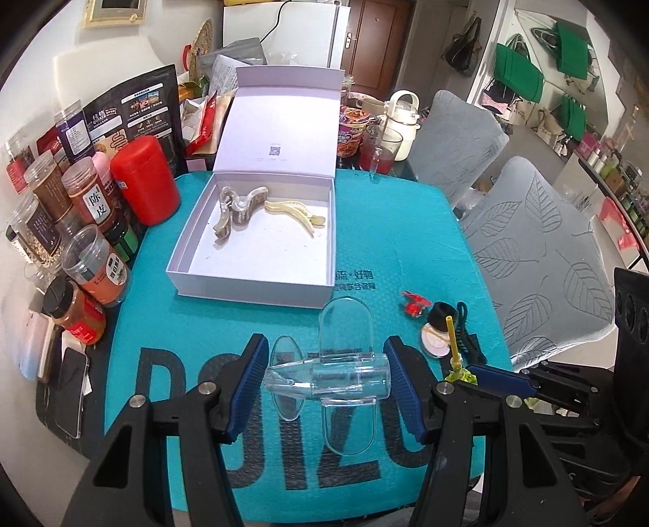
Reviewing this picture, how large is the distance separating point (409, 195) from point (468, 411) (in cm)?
50.3

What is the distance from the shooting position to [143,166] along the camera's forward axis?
0.298m

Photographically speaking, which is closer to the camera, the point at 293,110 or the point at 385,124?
the point at 293,110

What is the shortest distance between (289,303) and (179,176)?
0.396 meters

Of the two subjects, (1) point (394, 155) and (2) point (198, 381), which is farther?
(1) point (394, 155)

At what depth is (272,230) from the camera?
15.94 inches

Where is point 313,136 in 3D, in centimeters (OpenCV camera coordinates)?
(-1.8, -25.7, 41.3)

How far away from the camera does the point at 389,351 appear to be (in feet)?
0.356

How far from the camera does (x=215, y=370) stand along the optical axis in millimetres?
274

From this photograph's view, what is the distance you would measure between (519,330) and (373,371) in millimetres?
483

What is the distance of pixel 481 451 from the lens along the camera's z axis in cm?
22.8

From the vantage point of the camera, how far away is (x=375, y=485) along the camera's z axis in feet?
0.686

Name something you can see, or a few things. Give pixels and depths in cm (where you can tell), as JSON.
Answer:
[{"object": "red canister", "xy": [146, 180], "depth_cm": 31.9}, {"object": "teal mat", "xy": [252, 328]}, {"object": "clear plastic hair clip", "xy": [340, 374]}, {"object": "cream hair clip", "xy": [293, 213], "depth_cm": 42.4}, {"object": "open white box", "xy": [252, 279]}]

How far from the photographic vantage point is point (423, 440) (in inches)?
2.40

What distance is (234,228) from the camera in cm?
39.9

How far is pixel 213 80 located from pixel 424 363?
74.8cm

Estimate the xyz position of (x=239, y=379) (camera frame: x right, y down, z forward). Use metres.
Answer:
(-0.031, 0.039, 0.083)

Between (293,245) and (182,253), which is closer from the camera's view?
(182,253)
